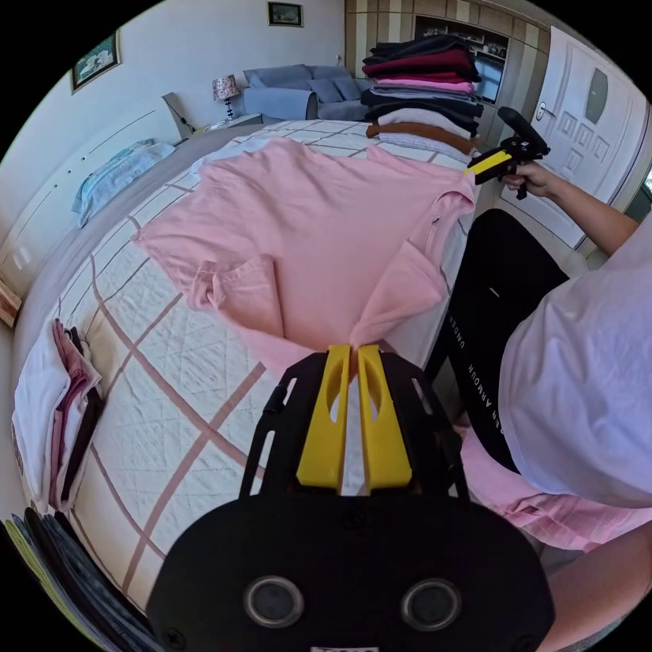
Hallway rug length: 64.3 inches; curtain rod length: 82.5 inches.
- Depth reading at the point at (220, 398)?
- Maybe 10.4 in.
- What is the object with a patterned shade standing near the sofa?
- A table lamp
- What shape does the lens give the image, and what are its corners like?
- The view is a round fisheye image with black corners.
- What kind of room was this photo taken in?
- It was taken in a bedroom that also has a sofa.
- Note to self: check how much farther the point at (474, 325) is from the camera than the point at (231, 361).
- Just about 6.0 in.
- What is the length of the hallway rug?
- 64.3 inches
